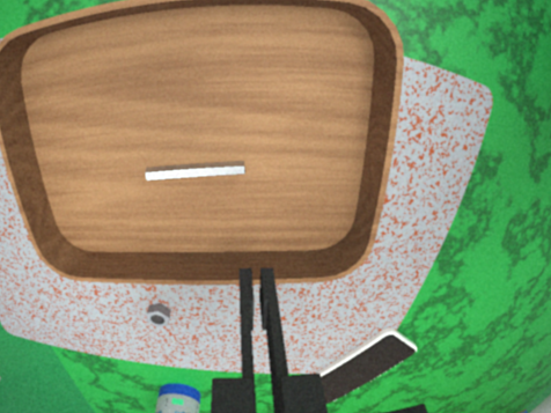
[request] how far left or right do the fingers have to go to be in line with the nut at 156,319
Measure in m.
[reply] Close to 0.080 meters to the left.
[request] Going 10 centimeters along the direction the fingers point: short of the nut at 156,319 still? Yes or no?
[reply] no
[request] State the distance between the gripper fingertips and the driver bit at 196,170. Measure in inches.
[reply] 2.9 inches, roughly.
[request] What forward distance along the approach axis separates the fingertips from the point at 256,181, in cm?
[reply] About 5.8 centimeters, forward only.
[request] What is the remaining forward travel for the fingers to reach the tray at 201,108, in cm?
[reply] Around 6.0 centimeters forward.
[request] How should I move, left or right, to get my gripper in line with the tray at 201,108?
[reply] Easy: left.
